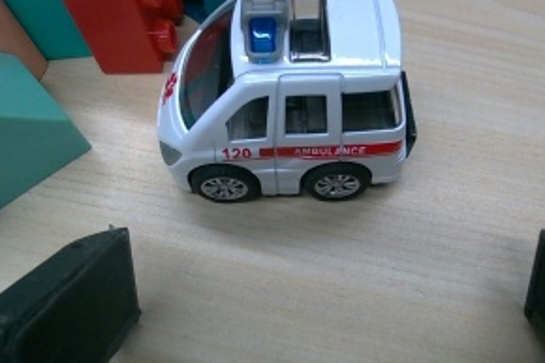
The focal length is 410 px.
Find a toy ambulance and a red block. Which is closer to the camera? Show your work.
Toy ambulance: pixel (284, 119), depth ≈ 8.5 cm
Red block: pixel (124, 19), depth ≈ 11.1 cm
Depths: 8.5 < 11.1
Closer to the camera: toy ambulance
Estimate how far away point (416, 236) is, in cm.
10.5
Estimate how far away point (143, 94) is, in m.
0.126
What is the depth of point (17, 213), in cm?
10.8
